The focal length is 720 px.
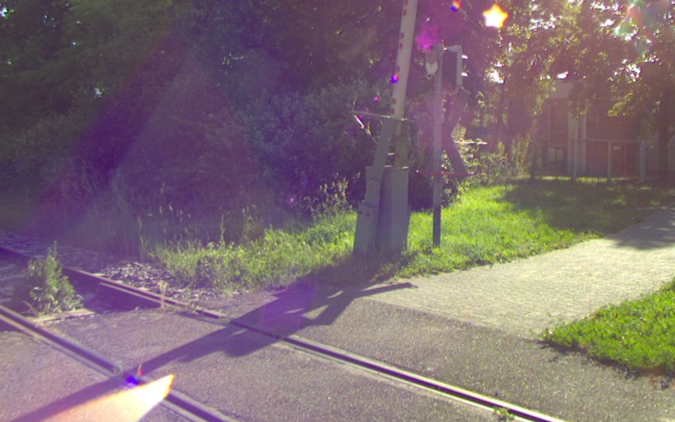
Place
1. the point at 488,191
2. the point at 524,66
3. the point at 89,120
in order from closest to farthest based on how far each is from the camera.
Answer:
the point at 89,120 < the point at 488,191 < the point at 524,66

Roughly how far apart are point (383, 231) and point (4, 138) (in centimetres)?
2508

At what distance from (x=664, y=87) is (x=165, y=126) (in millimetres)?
24168

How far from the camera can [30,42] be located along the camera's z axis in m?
38.4

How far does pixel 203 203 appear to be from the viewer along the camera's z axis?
1637 cm

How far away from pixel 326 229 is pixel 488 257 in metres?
2.33

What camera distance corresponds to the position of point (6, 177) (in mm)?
28272

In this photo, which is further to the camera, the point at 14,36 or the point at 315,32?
the point at 14,36

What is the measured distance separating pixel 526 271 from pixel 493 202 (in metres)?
8.35

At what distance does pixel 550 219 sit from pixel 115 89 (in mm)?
11511

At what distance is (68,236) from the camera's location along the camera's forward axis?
41.8 ft

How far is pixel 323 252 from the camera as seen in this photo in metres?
8.58

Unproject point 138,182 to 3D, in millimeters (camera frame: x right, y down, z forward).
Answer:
(-5411, -753, 19245)

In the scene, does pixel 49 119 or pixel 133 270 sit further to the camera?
pixel 49 119

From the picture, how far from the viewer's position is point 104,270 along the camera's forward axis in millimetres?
9485

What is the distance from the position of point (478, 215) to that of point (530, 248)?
381cm

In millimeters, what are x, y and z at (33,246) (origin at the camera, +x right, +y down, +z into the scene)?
(-4991, 552, 11691)

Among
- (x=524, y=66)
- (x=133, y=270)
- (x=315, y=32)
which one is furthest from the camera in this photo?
(x=524, y=66)

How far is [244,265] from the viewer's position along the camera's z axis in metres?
8.52

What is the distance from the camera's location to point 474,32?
2318 centimetres

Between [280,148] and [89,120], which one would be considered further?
[89,120]

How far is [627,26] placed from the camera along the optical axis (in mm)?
31575

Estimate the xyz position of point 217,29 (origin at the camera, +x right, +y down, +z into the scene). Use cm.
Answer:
(-420, -610, 2450)
